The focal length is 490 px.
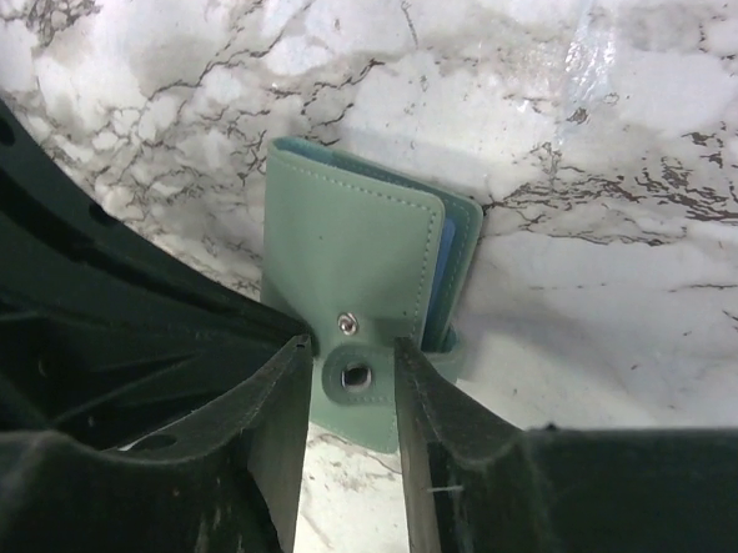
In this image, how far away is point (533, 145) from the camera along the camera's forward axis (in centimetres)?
13.5

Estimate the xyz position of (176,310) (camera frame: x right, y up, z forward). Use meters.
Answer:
(-0.058, -0.010, 0.146)

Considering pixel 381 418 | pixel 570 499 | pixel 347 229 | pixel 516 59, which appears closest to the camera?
pixel 570 499

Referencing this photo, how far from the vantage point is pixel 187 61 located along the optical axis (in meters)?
0.199

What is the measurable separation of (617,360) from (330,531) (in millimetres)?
177

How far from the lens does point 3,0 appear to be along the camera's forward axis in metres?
0.262

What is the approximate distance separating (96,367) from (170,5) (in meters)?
0.144

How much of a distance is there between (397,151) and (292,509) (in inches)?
4.28

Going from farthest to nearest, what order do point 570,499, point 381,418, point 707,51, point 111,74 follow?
point 111,74, point 381,418, point 707,51, point 570,499

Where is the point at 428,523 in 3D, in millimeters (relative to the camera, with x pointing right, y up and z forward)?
(8, -35, 68)

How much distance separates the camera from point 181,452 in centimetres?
6.7

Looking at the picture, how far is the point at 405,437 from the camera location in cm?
11.1

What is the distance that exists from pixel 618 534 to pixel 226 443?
0.056 m

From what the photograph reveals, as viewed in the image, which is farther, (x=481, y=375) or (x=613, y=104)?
(x=481, y=375)

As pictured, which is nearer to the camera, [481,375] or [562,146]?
[562,146]

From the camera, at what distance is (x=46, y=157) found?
0.138m

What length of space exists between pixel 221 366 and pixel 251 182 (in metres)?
0.078

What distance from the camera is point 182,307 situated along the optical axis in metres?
0.148

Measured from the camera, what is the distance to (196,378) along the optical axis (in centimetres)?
16.1

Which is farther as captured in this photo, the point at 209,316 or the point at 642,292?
the point at 209,316

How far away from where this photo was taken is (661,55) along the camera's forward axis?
0.369 ft

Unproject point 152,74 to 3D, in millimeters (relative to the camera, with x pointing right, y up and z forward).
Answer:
(-94, 88, 213)

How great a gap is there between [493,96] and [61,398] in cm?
15.3
